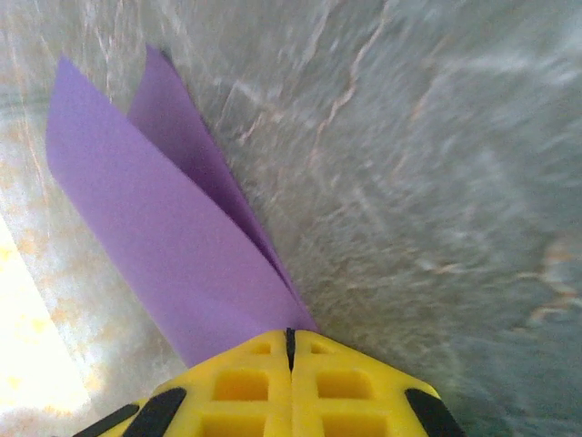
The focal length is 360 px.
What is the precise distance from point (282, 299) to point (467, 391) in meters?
0.045

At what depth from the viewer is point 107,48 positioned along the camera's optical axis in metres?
0.114

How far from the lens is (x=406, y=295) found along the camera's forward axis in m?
0.065

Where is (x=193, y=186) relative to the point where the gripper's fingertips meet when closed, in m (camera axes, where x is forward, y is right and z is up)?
(0.007, -0.029, 0.043)

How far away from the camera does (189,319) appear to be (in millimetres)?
136

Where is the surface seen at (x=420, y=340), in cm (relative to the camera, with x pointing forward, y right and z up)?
(6.6, 2.4, -2.3)

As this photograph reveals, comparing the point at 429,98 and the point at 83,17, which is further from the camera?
the point at 83,17

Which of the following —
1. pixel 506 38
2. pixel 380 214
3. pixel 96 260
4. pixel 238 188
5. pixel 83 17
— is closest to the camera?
pixel 506 38

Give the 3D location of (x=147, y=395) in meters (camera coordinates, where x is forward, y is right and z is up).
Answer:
(0.256, -0.107, -0.131)

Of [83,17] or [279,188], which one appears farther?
[83,17]

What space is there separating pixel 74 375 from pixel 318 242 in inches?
30.05

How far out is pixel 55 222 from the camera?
277mm

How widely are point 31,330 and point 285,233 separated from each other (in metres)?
0.743

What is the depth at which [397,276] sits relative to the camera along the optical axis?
0.065 meters

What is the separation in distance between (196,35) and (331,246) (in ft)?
0.186

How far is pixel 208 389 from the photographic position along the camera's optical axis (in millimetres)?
65

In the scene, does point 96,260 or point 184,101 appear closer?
point 184,101

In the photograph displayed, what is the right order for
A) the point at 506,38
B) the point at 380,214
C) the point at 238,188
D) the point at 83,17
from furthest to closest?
the point at 83,17 > the point at 238,188 > the point at 380,214 > the point at 506,38

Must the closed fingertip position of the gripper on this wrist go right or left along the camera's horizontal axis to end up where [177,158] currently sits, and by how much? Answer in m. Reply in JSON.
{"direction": "left", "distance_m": 0.035}

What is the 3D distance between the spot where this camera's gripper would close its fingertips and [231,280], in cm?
2.7

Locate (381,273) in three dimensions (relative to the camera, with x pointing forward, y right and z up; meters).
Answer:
(0.067, 0.016, -0.011)

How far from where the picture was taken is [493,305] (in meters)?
0.054

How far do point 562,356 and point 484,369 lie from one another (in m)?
0.012

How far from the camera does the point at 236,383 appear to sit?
0.237 ft

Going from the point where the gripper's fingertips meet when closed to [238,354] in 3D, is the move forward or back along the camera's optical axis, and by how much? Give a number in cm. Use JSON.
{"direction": "back", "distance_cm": 1.7}

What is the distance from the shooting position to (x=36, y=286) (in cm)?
58.3

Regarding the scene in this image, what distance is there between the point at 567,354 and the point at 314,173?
0.049m
